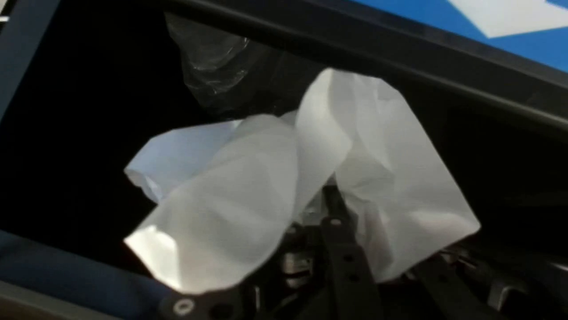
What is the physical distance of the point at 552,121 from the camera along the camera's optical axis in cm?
15.3

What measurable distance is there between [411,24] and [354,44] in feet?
0.096

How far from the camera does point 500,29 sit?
0.503 feet

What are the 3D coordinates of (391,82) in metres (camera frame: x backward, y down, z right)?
(-0.161, -0.039, 0.052)

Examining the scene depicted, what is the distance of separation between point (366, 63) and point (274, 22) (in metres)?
0.046

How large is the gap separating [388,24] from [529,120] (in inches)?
3.24

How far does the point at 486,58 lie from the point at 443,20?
27mm

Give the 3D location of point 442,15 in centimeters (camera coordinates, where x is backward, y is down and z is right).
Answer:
(-15.2, -6.8, 7.3)

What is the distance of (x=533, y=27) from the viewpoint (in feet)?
0.504

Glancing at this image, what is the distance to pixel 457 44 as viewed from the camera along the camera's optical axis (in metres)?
0.152

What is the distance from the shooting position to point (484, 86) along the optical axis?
0.152 metres

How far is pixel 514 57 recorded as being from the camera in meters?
0.153

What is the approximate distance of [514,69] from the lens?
15.3 centimetres

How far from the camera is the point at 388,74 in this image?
15.4cm
